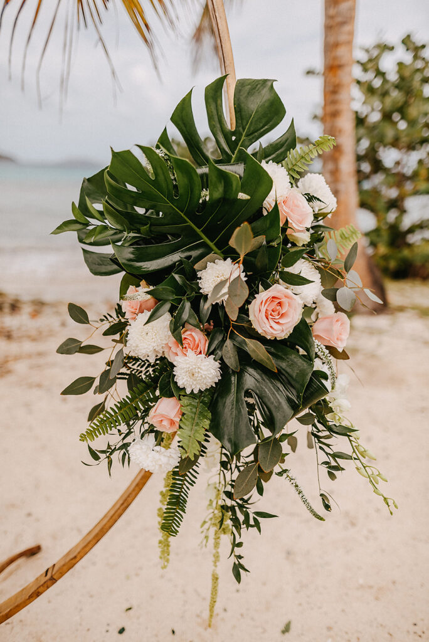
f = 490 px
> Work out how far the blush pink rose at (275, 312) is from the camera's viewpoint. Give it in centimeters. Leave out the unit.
72.1
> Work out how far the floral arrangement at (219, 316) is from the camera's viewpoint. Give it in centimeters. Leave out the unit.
81.3
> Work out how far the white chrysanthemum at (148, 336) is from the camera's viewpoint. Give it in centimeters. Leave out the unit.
78.3
